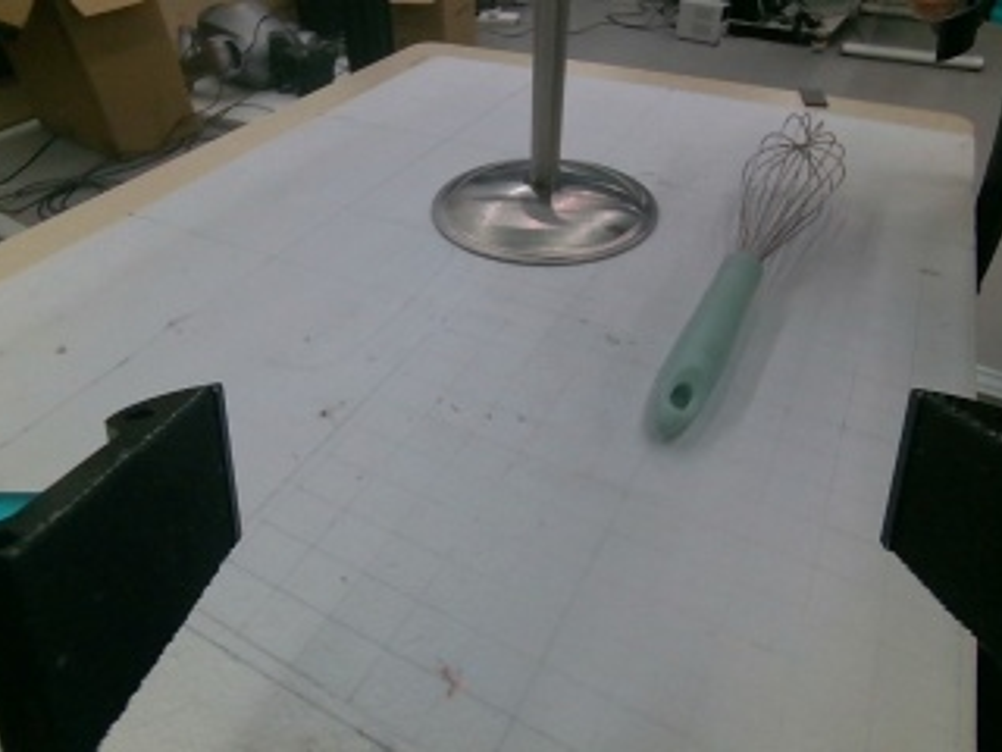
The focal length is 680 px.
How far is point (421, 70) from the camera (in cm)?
69.5
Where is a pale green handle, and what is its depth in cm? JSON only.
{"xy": [699, 352], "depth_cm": 30.4}
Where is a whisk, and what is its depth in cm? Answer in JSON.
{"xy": [793, 173], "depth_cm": 49.7}
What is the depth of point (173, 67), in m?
2.15
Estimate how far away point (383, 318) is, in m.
0.37
